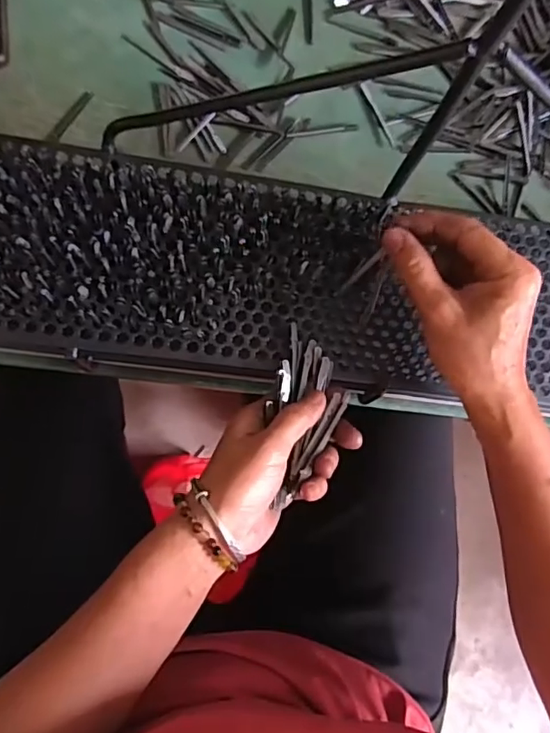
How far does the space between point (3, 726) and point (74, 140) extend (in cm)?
41.9

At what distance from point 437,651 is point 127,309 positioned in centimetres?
38.5

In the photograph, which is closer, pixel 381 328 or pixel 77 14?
pixel 381 328

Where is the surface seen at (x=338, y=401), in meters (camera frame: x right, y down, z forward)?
(0.045, 0.025, 0.374)

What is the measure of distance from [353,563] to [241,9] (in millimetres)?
497

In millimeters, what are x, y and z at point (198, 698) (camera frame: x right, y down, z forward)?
(-48, 213, 345)

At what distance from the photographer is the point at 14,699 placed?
28.6cm

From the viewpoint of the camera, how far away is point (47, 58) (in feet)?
1.57

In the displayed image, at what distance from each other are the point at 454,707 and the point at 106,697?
3.280 feet

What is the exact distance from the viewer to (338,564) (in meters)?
0.46

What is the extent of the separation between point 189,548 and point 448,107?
0.952 ft

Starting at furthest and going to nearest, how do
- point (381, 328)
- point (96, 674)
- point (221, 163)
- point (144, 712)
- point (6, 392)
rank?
point (6, 392), point (221, 163), point (381, 328), point (144, 712), point (96, 674)

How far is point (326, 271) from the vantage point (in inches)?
15.48

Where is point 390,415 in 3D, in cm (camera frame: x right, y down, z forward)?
(10.0, 4.3, 46.0)

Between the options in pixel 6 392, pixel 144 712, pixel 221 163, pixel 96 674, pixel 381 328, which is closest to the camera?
pixel 96 674

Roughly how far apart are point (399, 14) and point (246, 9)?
0.461 ft

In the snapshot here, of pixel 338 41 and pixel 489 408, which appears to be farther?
pixel 338 41

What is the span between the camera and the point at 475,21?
0.52 meters

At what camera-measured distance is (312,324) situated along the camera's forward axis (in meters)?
0.39

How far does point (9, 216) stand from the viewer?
0.38m

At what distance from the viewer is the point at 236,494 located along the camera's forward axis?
1.048 feet

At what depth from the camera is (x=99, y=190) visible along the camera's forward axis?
381mm

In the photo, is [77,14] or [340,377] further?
[77,14]
